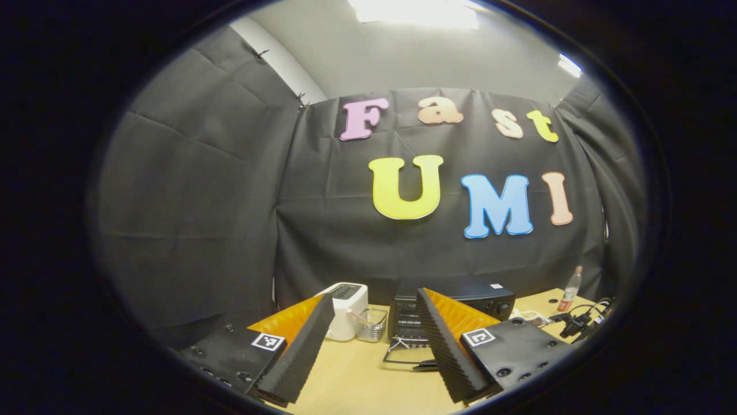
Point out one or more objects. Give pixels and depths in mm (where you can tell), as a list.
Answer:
- black electric oven (460, 300)
- clear container (372, 324)
- white toaster (345, 308): 440 mm

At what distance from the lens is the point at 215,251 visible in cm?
50.8

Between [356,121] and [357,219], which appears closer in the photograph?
[357,219]

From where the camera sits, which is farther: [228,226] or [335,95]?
[335,95]

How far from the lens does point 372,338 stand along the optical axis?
44.4 cm

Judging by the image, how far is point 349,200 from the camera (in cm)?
85.3

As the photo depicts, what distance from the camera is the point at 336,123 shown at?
40.03 inches

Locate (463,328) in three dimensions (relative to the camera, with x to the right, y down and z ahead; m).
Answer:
(0.053, 0.074, 0.073)

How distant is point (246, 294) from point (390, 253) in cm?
68.2

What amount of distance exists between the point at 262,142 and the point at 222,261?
0.70 m

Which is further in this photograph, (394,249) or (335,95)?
(335,95)

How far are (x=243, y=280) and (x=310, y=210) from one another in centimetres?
50.1

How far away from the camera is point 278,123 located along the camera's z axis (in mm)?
915

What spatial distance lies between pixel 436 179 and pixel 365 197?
33.8cm

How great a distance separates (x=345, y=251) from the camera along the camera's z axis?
81.4 cm

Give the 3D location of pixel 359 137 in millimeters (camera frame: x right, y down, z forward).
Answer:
(-52, -475, 957)

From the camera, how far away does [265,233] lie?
2.562 ft

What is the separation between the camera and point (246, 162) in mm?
700
